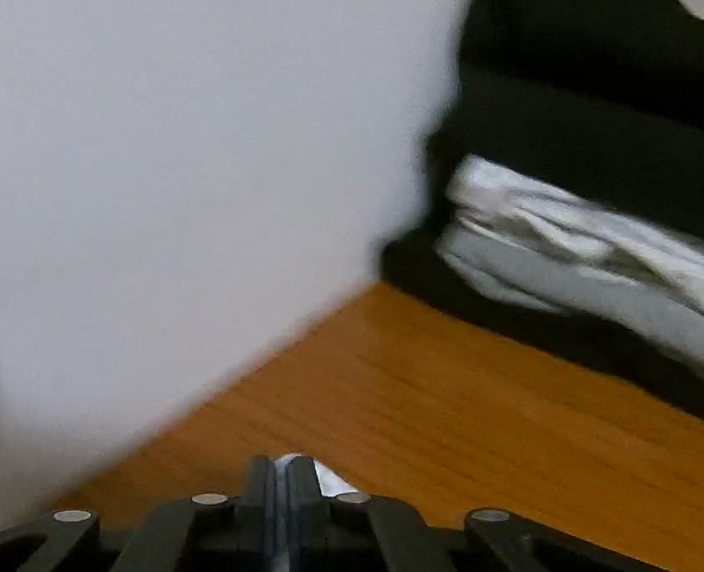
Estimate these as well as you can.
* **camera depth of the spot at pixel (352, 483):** 0.197 m
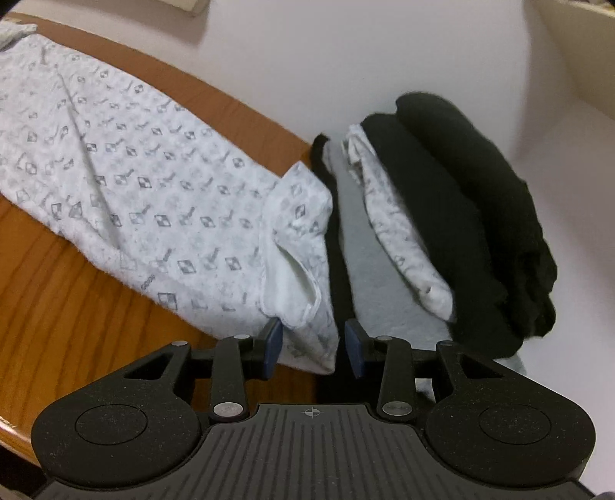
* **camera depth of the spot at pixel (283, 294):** 0.174 m
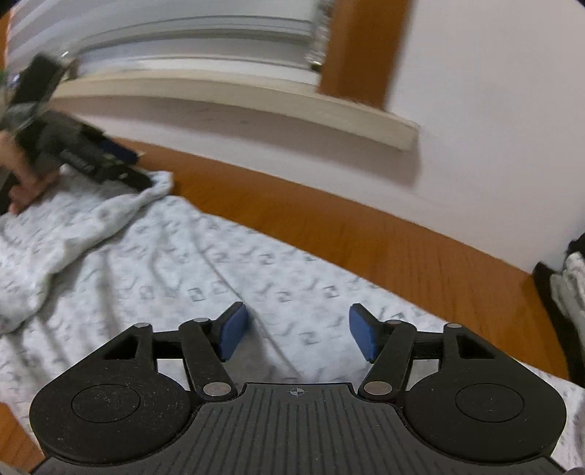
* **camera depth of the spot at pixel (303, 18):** 0.281 m
